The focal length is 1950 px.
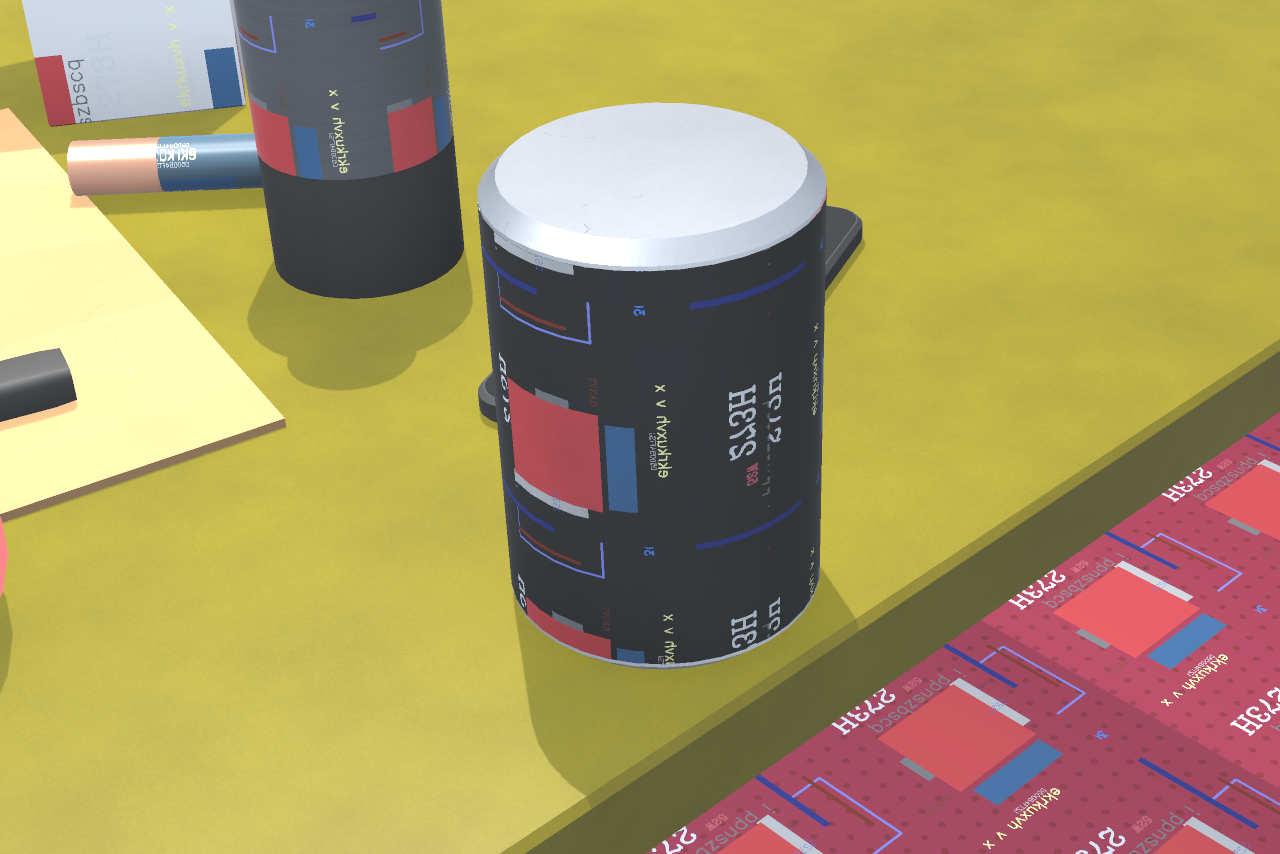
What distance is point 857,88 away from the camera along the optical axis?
71.3 centimetres

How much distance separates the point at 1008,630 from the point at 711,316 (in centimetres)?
113.2

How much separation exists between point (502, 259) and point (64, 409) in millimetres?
195

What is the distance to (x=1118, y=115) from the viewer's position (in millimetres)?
685

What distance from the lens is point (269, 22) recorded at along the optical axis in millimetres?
549

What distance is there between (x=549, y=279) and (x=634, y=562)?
0.226 ft

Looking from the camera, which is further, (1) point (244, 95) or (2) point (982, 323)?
(1) point (244, 95)

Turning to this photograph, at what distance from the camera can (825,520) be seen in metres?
0.489

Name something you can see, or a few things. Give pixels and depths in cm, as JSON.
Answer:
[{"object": "battery", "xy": [163, 164], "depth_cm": 64.2}]

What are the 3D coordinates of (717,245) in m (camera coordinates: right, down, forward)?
(0.015, -0.036, 0.384)

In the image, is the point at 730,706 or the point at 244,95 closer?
the point at 730,706

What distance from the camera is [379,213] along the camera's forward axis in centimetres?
57.9

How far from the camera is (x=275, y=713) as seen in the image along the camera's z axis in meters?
0.435

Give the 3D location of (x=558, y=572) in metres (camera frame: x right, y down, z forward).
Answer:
(-0.018, 0.032, 0.433)

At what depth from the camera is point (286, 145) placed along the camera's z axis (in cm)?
57.0

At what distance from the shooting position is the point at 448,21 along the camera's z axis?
2.571 ft

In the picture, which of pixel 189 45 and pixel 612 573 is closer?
pixel 612 573

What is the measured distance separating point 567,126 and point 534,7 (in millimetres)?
380
